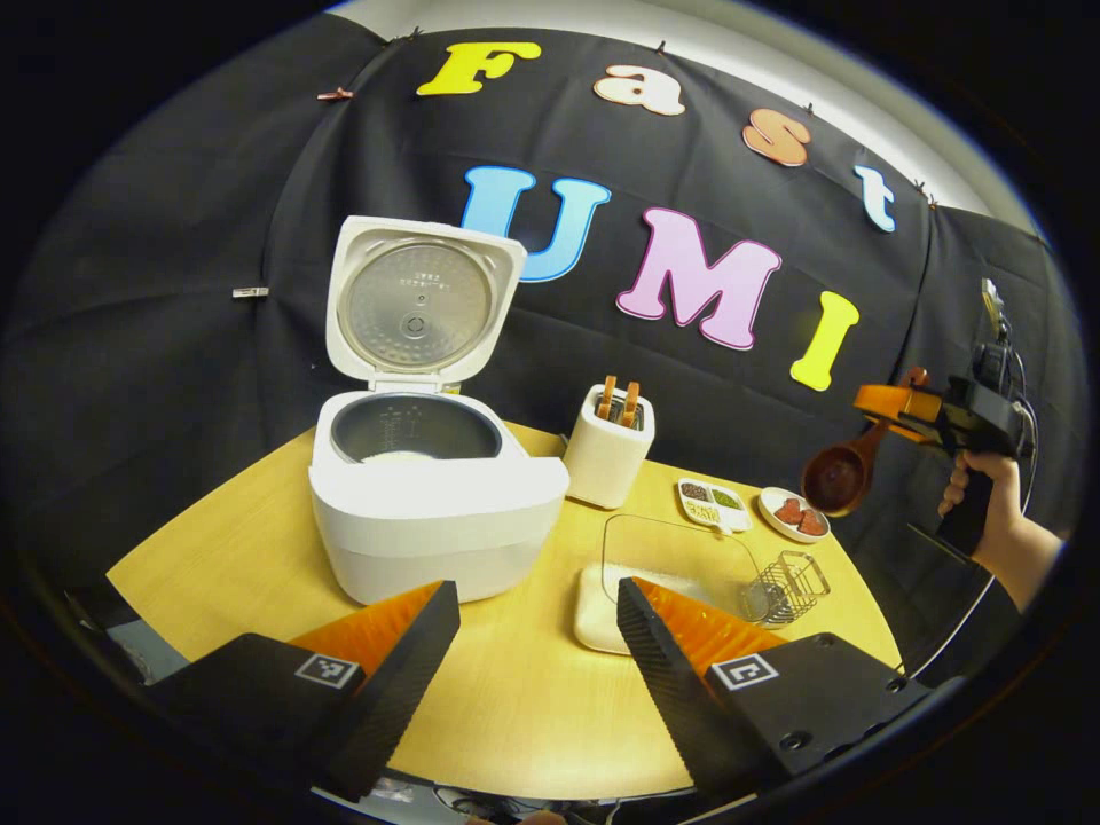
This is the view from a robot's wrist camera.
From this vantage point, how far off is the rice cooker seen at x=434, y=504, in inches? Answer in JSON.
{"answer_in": 10.0}
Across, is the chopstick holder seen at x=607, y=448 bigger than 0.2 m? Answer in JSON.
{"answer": false}
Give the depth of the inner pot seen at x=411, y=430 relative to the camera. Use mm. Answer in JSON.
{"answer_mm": 514}
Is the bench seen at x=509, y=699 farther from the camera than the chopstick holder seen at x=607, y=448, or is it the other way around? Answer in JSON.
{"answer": "chopstick holder"}
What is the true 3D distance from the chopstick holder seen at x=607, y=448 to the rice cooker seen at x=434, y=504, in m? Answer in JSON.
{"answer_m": 0.351}
